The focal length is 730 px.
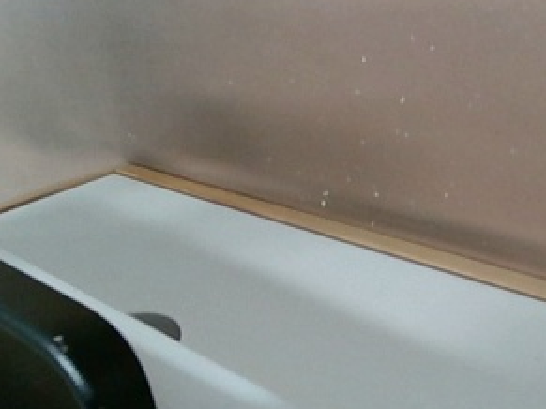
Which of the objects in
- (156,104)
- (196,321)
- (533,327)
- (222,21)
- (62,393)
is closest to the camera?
(62,393)

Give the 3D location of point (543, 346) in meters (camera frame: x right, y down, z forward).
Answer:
(0.083, 0.043, 0.215)

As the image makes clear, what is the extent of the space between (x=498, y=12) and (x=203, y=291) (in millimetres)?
154

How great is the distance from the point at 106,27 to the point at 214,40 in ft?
0.302

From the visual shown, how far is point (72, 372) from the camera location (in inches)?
5.87

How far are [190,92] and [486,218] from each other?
0.558 ft

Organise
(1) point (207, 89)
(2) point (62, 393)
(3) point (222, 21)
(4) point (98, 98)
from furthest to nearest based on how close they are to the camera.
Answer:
(4) point (98, 98) → (1) point (207, 89) → (3) point (222, 21) → (2) point (62, 393)

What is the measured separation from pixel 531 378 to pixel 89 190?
286 mm

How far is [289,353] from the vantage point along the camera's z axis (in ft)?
0.798

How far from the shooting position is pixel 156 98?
1.261ft

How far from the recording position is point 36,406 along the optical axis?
19.2 centimetres

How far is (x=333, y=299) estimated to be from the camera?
26.6 centimetres

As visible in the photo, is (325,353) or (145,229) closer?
(325,353)

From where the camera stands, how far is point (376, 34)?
26.1cm

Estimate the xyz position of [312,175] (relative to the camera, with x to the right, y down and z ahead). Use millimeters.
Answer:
(18, -13, 316)

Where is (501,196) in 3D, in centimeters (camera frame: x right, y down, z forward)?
(7.9, -0.3, 24.4)

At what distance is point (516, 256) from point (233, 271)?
0.115 metres

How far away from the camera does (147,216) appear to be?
1.211 feet

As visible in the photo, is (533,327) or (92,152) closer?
(533,327)

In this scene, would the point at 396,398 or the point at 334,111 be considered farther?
the point at 334,111

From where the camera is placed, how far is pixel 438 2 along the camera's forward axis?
23.6 centimetres

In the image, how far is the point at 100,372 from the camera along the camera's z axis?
152 mm
